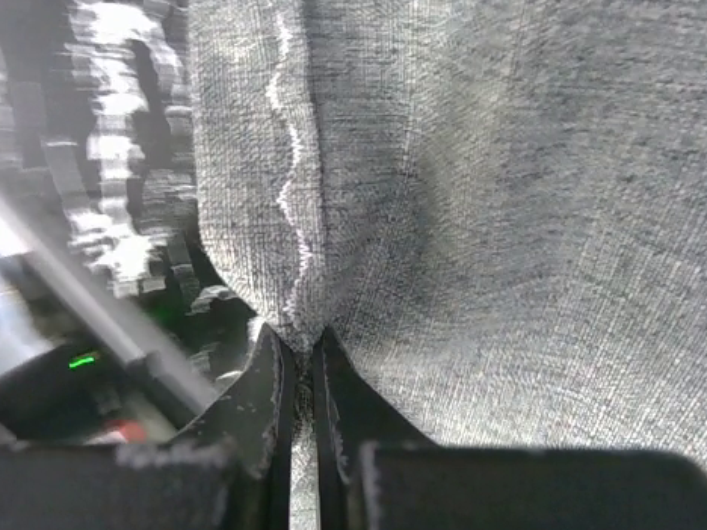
The estimated depth of the spot at pixel column 114, row 280 from the camera is 0.33 m.
In this image, the depth of the spot at pixel column 215, row 32 is roughly 0.13 m.
In the depth comparison of the spot at pixel column 586, row 376 and the spot at pixel column 159, row 287, the closer one is the spot at pixel column 586, row 376.
Between the spot at pixel column 523, row 301 and the spot at pixel column 591, row 526, the one lying at greater depth is the spot at pixel column 523, row 301.
The spot at pixel column 330, row 441 has a depth from the camera of 0.08 m.
